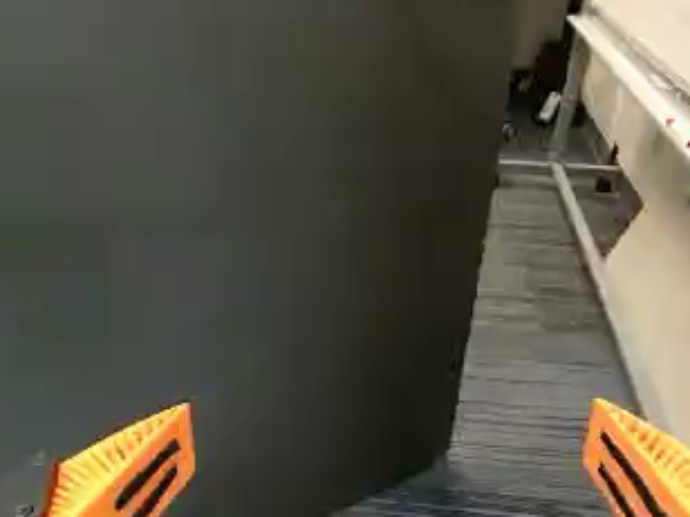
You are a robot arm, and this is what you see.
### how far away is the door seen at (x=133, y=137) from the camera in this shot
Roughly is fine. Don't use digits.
fifty-three centimetres

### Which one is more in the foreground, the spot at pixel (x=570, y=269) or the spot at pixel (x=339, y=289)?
the spot at pixel (x=339, y=289)

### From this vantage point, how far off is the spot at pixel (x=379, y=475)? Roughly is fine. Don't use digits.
one hundred seven centimetres

